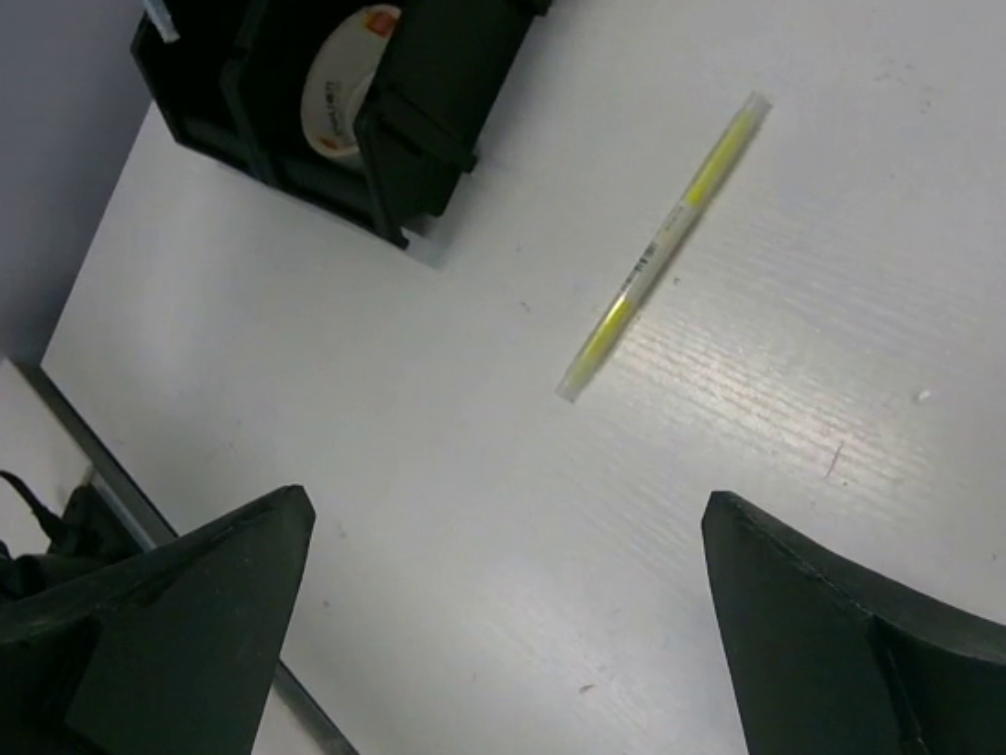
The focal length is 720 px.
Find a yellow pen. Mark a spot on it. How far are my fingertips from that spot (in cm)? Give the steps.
Where the fingertips would meet: pixel (502, 506), depth ≈ 14.9 cm
Yellow pen: pixel (721, 162), depth ≈ 30.8 cm
Ahead = object depth − fingertip depth = 30.8 − 14.9 = 15.9 cm
Right of the fingertips ≈ 8.7 cm
Down from the fingertips ≈ -12.7 cm
Straight-line distance = √(ahead² + right² + down²) = √(15.9² + 8.7² + (-12.7)²) = 22.1 cm
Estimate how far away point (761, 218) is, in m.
0.296
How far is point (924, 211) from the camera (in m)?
0.263
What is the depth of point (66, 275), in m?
0.638
